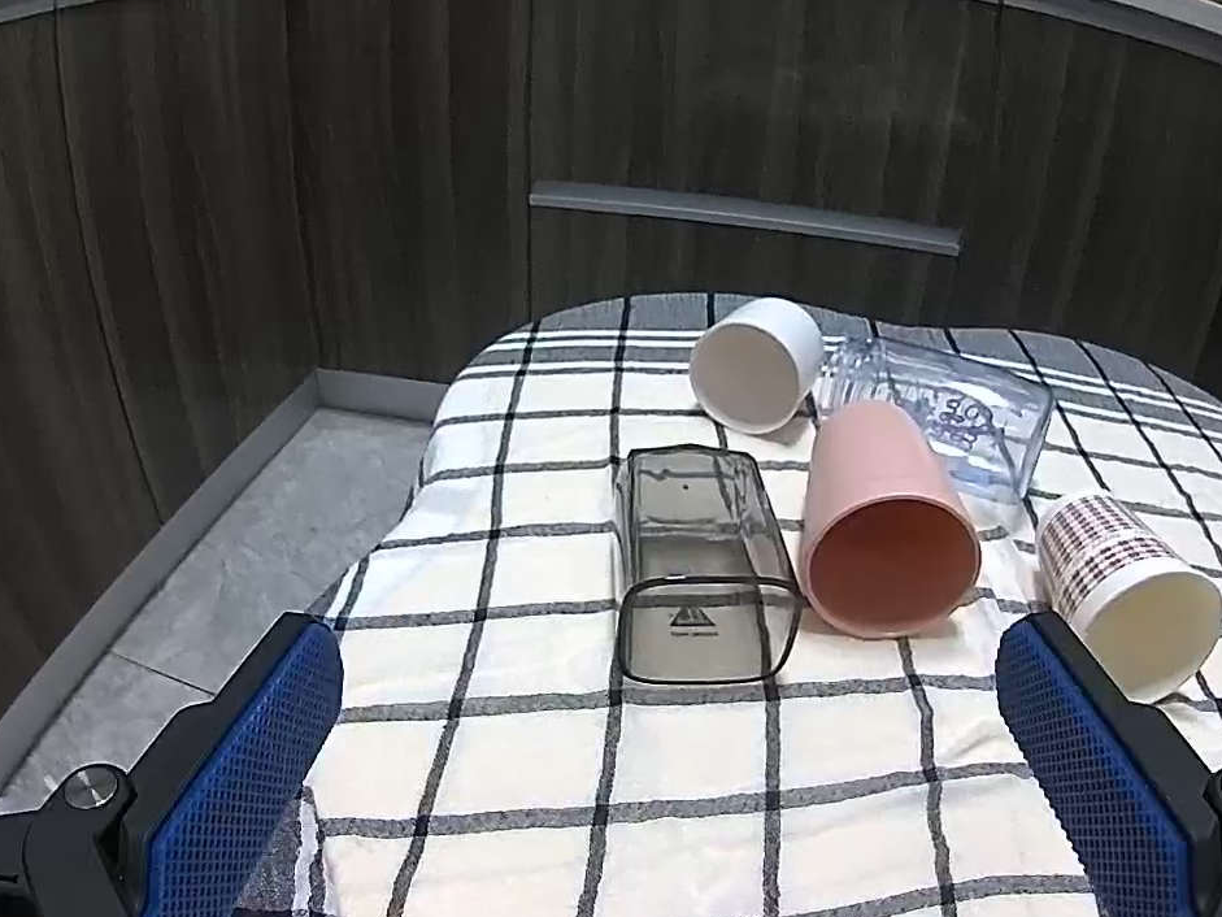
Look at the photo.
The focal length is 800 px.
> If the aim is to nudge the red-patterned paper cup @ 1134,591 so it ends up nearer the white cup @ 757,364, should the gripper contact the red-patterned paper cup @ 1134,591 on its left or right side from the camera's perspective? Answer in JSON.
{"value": "right"}
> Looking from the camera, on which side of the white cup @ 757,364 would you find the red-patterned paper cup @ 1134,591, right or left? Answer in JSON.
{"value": "right"}
